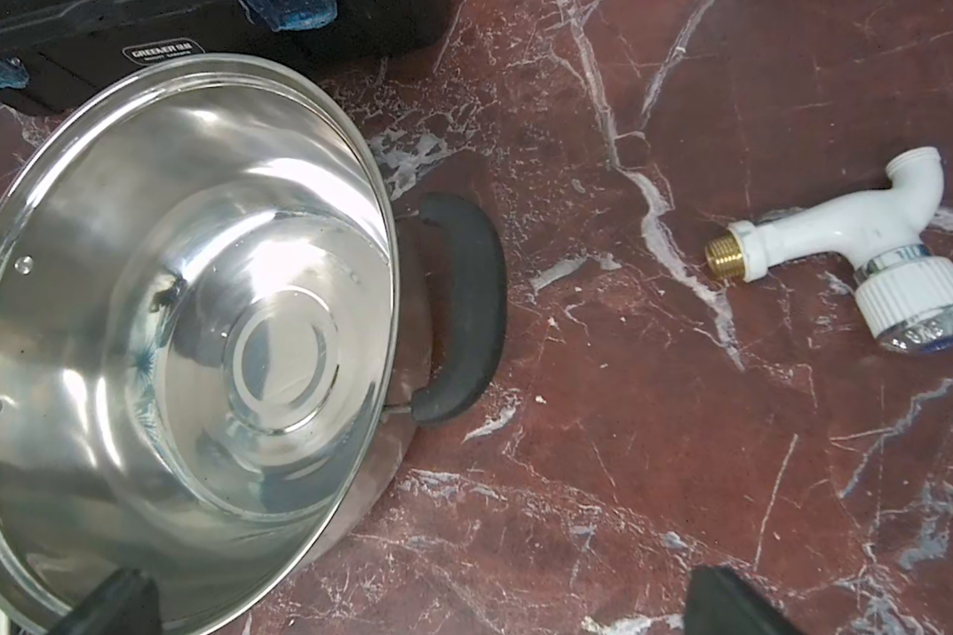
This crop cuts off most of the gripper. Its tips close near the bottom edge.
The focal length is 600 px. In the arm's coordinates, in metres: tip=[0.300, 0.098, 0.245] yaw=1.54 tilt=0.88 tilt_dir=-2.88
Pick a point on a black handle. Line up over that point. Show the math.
Black handle: at (450, 212)
Going straight down, the gripper lands at: (570, 534)
Offset right in the picture ≈ -0.023 m
Offset up in the picture ≈ 0.112 m
Picture right, in the arm's axes = (cos(yaw), sin(yaw)) = (cos(1.54), sin(1.54)) = (0.031, 1.000)
Picture up, in the arm's axes = (-sin(yaw), cos(yaw)) = (-1.000, 0.031)
Move = offset right × picture right + offset up × picture up = -0.023 × (0.031, 1.000) + 0.112 × (-1.000, 0.031) = (-0.113, -0.020) m
Goal = tip + move = (0.300, 0.098) + (-0.113, -0.020) = (0.187, 0.078) m
Distance to move = √((-0.113)² + (-0.020)²) = 0.115 m
Lined up already (within 0.02 m)? 0.115 ≥ 0.02, so no
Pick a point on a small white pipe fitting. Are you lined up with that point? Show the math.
Small white pipe fitting: at (918, 301)
Going straight down, the gripper lands at: (570, 534)
Offset right in the picture ≈ 0.152 m
Offset up in the picture ≈ 0.087 m
Picture right, in the arm's axes = (cos(yaw), sin(yaw)) = (cos(1.54), sin(1.54)) = (0.031, 1.000)
Picture up, in the arm's axes = (-sin(yaw), cos(yaw)) = (-1.000, 0.031)
Move = offset right × picture right + offset up × picture up = 0.152 × (0.031, 1.000) + 0.087 × (-1.000, 0.031) = (-0.082, 0.155) m
Goal = tip + move = (0.300, 0.098) + (-0.082, 0.155) = (0.218, 0.253) m
Distance to move = √((-0.082)² + 0.155²) = 0.175 m
Lined up (within 0.02 m)? 0.175 ≥ 0.02, so no
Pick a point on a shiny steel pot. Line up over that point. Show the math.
Shiny steel pot: at (184, 368)
Going straight down, the gripper lands at: (570, 534)
Offset right in the picture ≈ -0.248 m
Offset up in the picture ≈ 0.091 m
Picture right, in the arm's axes = (cos(yaw), sin(yaw)) = (cos(1.54), sin(1.54)) = (0.031, 1.000)
Picture up, in the arm's axes = (-sin(yaw), cos(yaw)) = (-1.000, 0.031)
Move = offset right × picture right + offset up × picture up = -0.248 × (0.031, 1.000) + 0.091 × (-1.000, 0.031) = (-0.099, -0.245) m
Goal = tip + move = (0.300, 0.098) + (-0.099, -0.245) = (0.201, -0.147) m
Distance to move = √((-0.099)² + (-0.245)²) = 0.264 m
Lined up already (within 0.02 m)? 0.264 ≥ 0.02, so no
